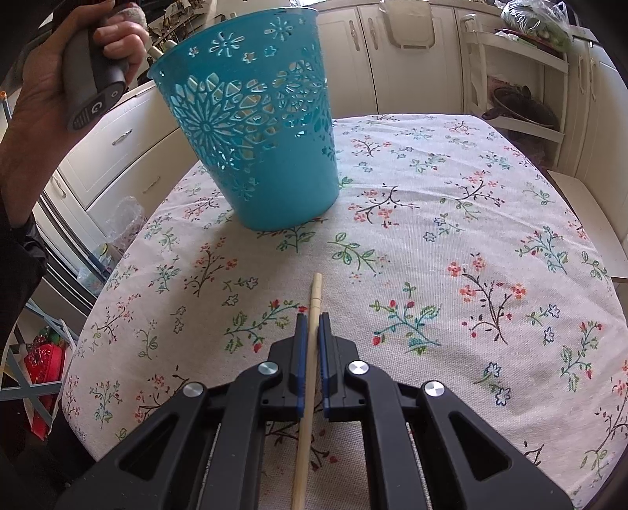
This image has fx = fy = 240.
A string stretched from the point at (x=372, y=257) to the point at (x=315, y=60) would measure 137 mm.
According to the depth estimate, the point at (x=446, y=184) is 184 mm from the camera.
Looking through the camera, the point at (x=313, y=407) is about 100 mm away.
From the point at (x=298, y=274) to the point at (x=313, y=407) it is 86 mm.
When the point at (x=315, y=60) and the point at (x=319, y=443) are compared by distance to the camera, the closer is the point at (x=319, y=443).
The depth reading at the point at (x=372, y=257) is 153 mm.
